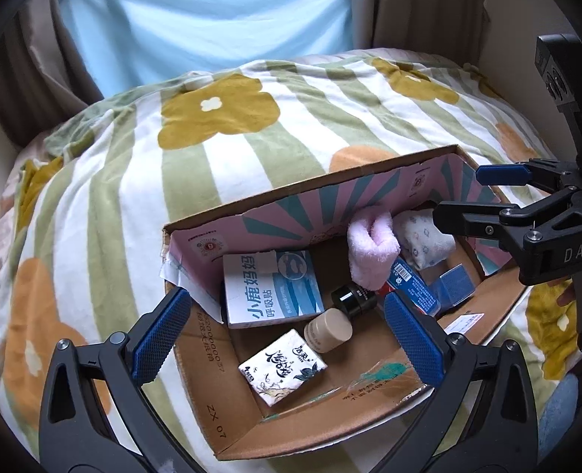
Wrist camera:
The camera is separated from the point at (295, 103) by 396 millimeters.
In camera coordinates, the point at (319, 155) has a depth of 306 millimeters.
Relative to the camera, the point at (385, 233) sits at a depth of 188 millimeters.
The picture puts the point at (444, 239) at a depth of 208 millimeters.
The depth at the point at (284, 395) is 161 millimeters.
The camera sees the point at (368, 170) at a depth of 185 millimeters.
